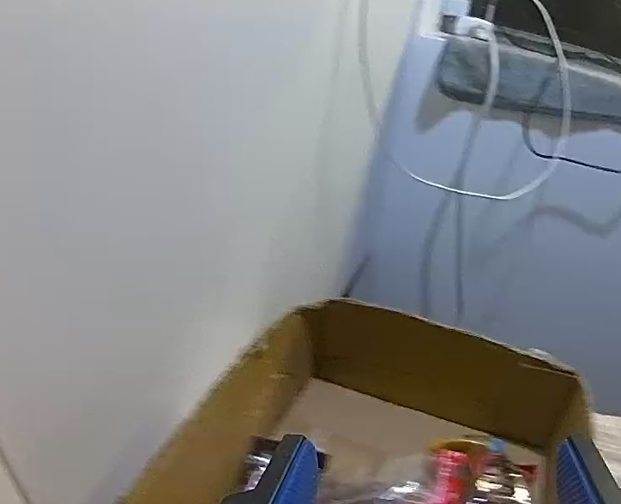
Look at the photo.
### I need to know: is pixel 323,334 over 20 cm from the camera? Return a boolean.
true

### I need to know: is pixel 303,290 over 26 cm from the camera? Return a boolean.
true

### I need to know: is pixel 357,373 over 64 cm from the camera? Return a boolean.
false

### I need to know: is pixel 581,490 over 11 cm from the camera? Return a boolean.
false

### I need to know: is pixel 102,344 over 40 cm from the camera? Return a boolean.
false

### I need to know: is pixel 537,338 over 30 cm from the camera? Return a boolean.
true

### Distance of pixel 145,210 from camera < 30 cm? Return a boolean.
true

